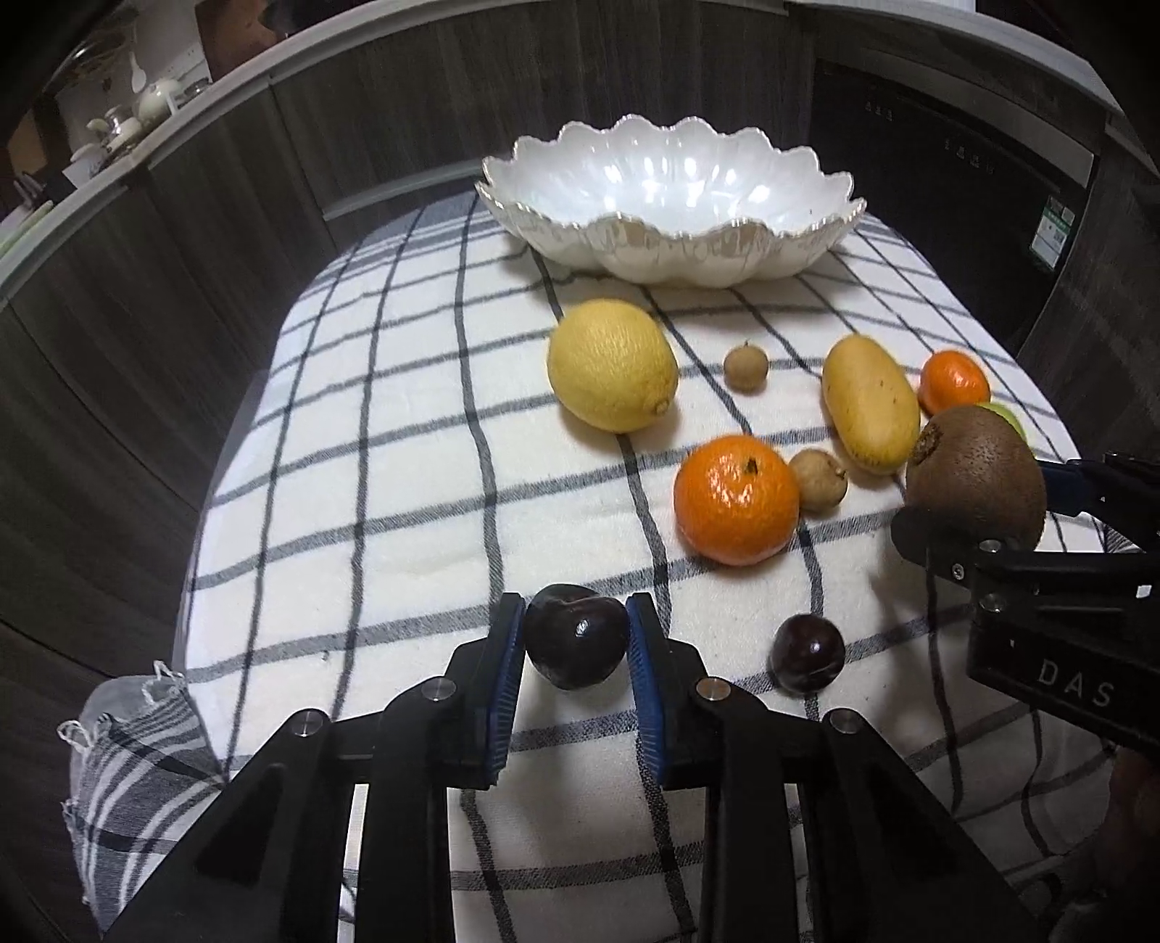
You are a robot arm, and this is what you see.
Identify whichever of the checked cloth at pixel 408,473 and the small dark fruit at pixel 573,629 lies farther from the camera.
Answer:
the checked cloth
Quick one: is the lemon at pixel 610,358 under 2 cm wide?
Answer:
no
